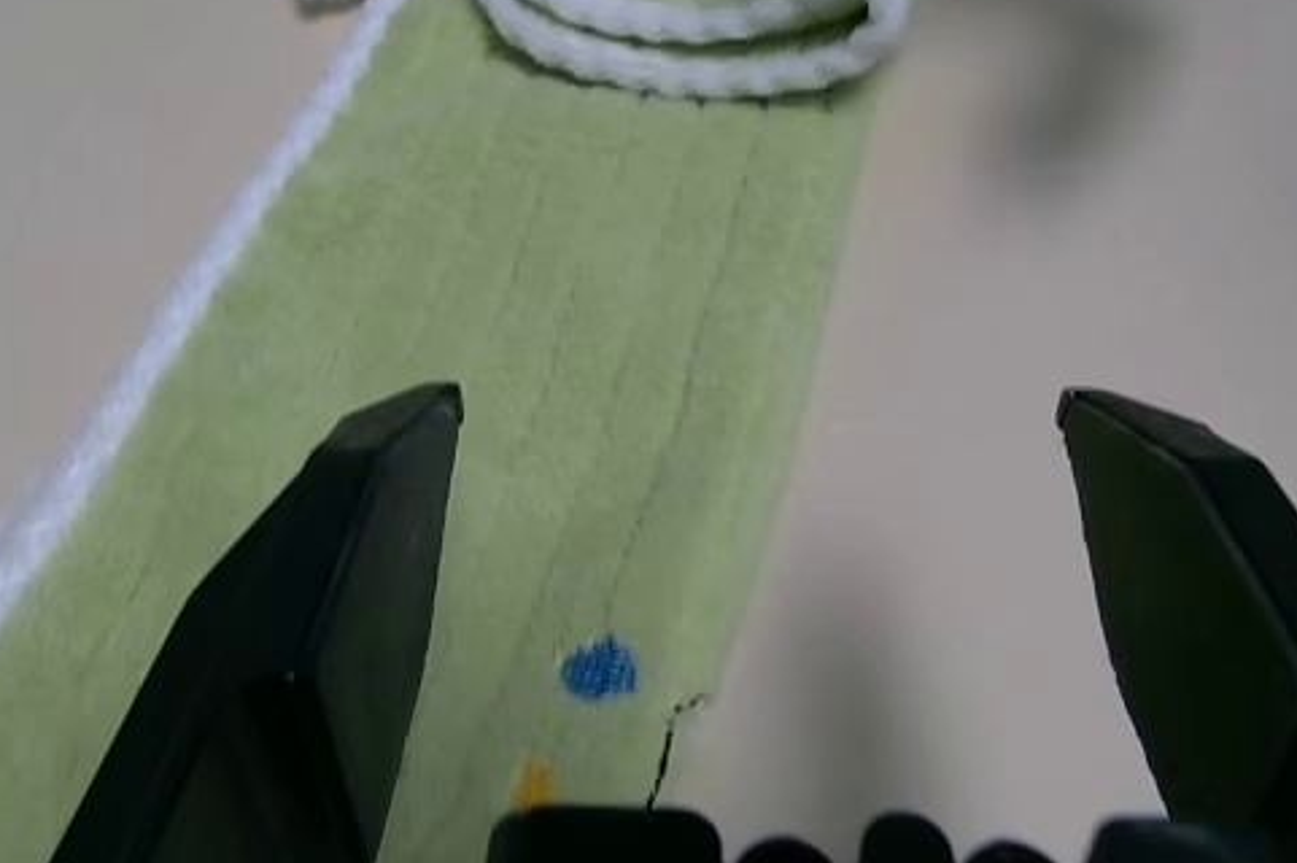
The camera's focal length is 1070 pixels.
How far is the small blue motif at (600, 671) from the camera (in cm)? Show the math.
True span ≈ 1.2 cm
Endpoints: (567, 687), (634, 657)
Span in the image = √((634 - 567)² + (687 - 657)²) = 73 px
Distance from the camera = focal length × true span / span in the image = 1070 × 1.2 / 73 = 17.6 cm
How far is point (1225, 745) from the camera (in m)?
0.084
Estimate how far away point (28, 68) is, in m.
0.258
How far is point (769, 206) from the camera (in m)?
0.232
